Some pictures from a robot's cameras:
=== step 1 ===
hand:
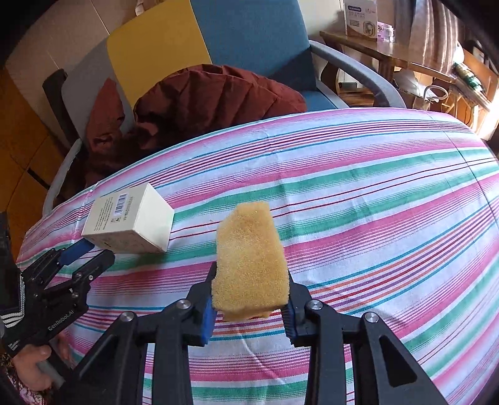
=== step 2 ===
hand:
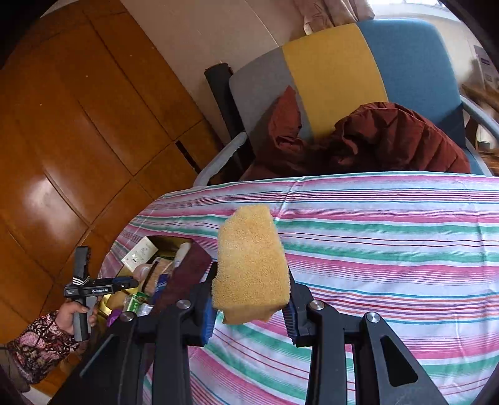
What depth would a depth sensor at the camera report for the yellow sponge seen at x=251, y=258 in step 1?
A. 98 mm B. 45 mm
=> A
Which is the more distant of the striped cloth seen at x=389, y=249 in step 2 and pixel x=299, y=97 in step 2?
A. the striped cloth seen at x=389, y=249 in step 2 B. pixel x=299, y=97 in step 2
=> B
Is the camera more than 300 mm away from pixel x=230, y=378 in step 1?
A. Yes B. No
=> B
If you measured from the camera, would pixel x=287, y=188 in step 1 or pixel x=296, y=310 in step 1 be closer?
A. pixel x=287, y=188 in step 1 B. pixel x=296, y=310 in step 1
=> B
